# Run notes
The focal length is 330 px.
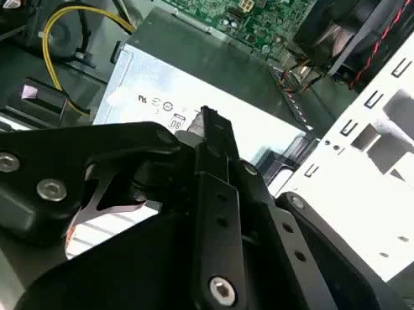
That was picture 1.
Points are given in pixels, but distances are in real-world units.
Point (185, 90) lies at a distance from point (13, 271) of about 6 inches.
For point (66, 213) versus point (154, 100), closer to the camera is point (66, 213).
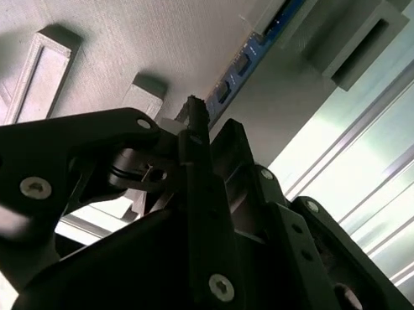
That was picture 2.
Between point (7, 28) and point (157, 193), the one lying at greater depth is point (7, 28).
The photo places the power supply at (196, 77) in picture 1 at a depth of 8 inches.
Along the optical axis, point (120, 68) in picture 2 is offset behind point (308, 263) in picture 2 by 3 inches.
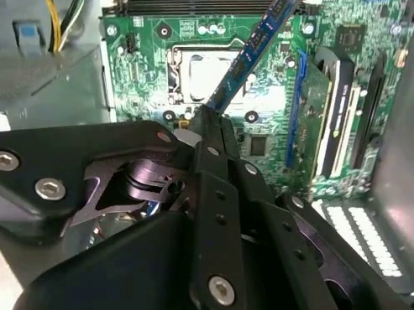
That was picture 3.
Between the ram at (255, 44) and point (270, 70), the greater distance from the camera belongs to point (270, 70).
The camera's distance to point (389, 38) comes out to 11 inches.
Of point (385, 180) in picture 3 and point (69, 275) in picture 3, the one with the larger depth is point (385, 180) in picture 3.
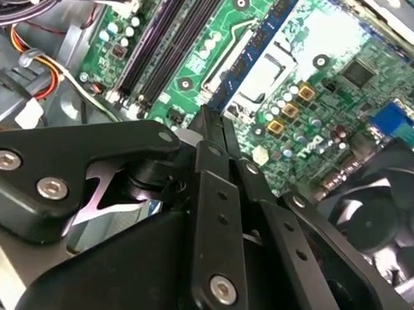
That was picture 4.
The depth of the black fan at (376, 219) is 8 inches.
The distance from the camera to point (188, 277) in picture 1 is 3 inches.
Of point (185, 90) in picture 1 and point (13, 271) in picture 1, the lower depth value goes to point (13, 271) in picture 1.
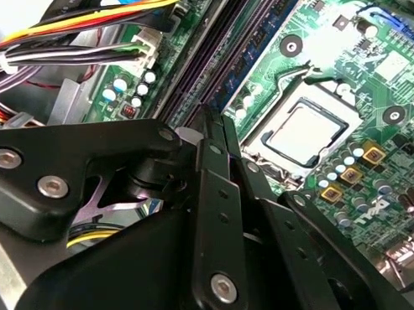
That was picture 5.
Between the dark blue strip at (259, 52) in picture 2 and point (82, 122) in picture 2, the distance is 3 inches.
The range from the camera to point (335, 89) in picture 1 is 10 inches.
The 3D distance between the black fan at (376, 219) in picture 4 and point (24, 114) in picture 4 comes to 9 inches.
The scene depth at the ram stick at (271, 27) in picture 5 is 7 inches.
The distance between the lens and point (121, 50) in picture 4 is 10 inches.
